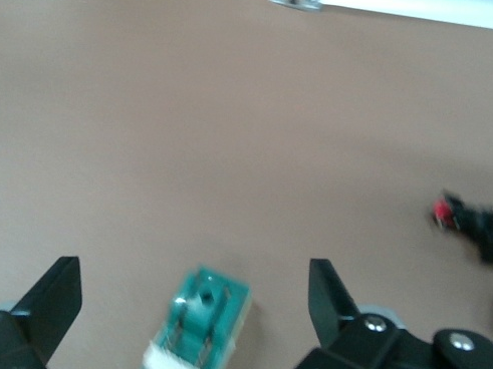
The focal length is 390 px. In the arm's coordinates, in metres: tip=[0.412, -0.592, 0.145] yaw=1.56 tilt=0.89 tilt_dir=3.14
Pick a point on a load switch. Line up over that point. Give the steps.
Load switch: pixel (201, 325)
Going straight down, the gripper lands at: (207, 363)
Offset right in the image ≈ -0.004 m
Offset up in the image ≈ 0.021 m
Image right, in the arm's axes = (cos(yaw), sin(yaw)) = (cos(1.56), sin(1.56)) = (0.011, 1.000)
Image up, in the arm's axes = (-sin(yaw), cos(yaw)) = (-1.000, 0.011)
Move = offset right * image right + offset up * image up = -0.004 * (0.011, 1.000) + 0.021 * (-1.000, 0.011) = (-0.021, -0.004) m
New position = tip + move = (0.412, -0.592) + (-0.021, -0.004) = (0.391, -0.596) m
Length of the move = sqrt((-0.021)^2 + (-0.004)^2) = 0.021 m
Already lined up (within 0.02 m)? 0.021 >= 0.02, so no
